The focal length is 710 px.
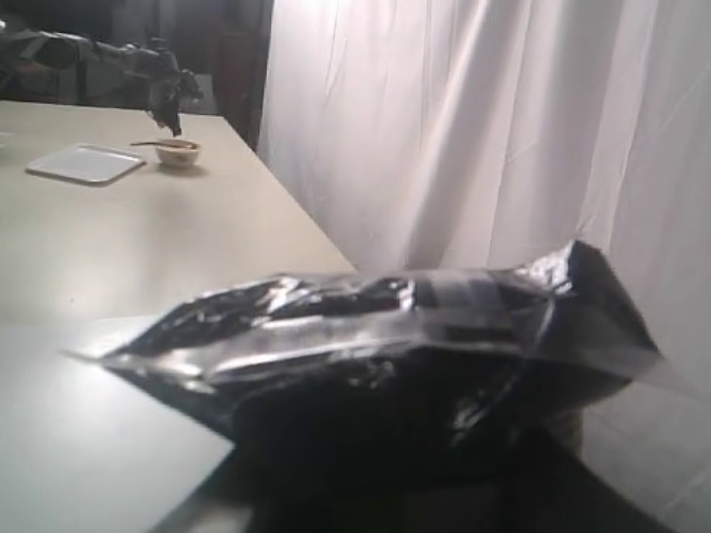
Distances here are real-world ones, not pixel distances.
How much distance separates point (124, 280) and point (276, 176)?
803 millimetres

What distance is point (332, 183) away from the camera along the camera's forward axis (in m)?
1.645

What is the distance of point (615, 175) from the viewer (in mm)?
825

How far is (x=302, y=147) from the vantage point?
1.817 meters

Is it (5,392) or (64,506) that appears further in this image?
(5,392)

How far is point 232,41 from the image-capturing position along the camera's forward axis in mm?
2950

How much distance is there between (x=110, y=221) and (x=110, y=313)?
16.39 inches

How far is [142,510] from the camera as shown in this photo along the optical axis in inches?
30.81

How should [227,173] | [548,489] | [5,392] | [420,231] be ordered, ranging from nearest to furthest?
[548,489]
[5,392]
[420,231]
[227,173]

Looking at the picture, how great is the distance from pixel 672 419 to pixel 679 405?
0.020 metres

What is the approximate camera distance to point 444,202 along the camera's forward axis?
117.2 cm

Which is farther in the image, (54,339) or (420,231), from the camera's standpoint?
(420,231)

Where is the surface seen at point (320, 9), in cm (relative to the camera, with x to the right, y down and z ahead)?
(-8.3, -61.9, 170.3)

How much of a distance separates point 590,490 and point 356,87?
4.895 ft

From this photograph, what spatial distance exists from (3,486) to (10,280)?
520mm

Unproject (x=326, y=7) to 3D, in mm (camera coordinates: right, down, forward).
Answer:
(-68, -613, 1674)

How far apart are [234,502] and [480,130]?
1.066 m

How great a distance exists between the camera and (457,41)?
115.3 centimetres

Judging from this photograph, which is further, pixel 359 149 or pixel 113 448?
pixel 359 149

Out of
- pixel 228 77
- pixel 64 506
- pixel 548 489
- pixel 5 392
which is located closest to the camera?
pixel 548 489

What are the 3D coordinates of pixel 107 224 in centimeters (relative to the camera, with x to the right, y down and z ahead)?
(-51.6, -8.9, 150.3)

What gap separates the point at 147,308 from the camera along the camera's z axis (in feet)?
3.909

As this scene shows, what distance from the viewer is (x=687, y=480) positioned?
75.8 cm
